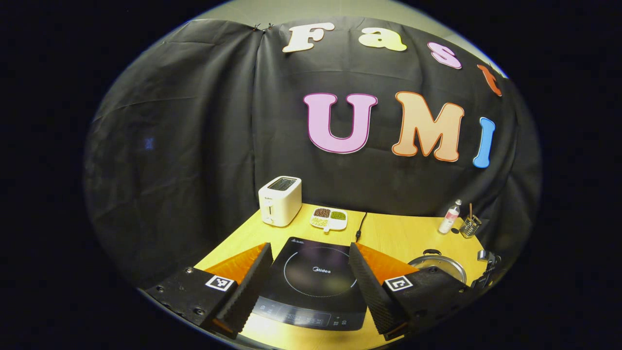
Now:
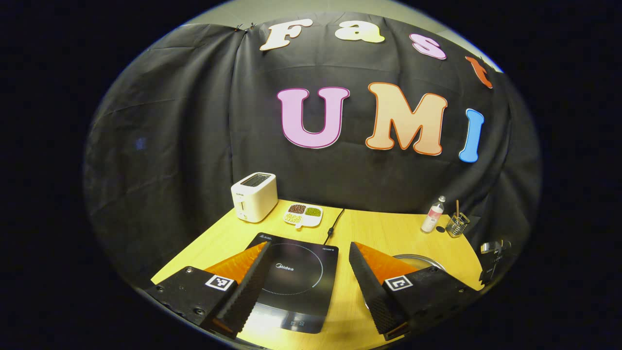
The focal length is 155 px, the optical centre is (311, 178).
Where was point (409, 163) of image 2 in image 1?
[429, 169]
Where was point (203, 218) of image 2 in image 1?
[223, 222]
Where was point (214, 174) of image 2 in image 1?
[235, 177]
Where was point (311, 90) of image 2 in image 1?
[339, 95]
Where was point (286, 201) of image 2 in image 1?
[310, 204]
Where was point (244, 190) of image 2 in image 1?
[272, 194]
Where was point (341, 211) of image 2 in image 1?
[364, 214]
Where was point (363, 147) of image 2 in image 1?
[389, 153]
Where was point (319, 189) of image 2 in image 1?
[344, 193]
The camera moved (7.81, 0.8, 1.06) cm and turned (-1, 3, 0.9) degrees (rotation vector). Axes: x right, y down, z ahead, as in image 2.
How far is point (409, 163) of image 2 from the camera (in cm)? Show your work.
Same point in image 1: (429, 169)
Lens distortion: too large to triangulate
Depth ≈ 53.4 cm
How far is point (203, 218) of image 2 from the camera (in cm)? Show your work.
Same point in image 1: (223, 222)
Lens distortion: too large to triangulate
Depth ≈ 65.6 cm
